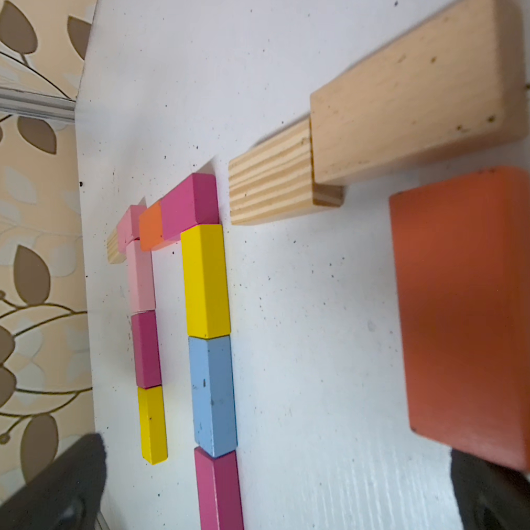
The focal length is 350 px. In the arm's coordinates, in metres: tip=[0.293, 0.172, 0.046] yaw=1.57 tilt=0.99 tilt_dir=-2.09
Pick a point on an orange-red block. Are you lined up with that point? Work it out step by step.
Orange-red block: at (473, 317)
Spot straight below the gripper: (376, 413)
Gap right in the picture: about 0.037 m
Gap up in the picture: about 0.038 m
Picture right, in the arm's axes = (cos(yaw), sin(yaw)) = (cos(1.57), sin(1.57)) = (0.001, 1.000)
Picture up, in the arm's axes = (-sin(yaw), cos(yaw)) = (-1.000, 0.001)
Move = gap right * picture right + gap up * picture up = 0.037 * (0.001, 1.000) + 0.038 * (-1.000, 0.001) = (-0.038, 0.037) m
Goal = tip + move = (0.293, 0.172) + (-0.038, 0.037) = (0.255, 0.209) m
Length of the move = sqrt((-0.038)^2 + 0.037^2) = 0.053 m
Lined up (within 0.02 m)? 0.053 >= 0.02, so no
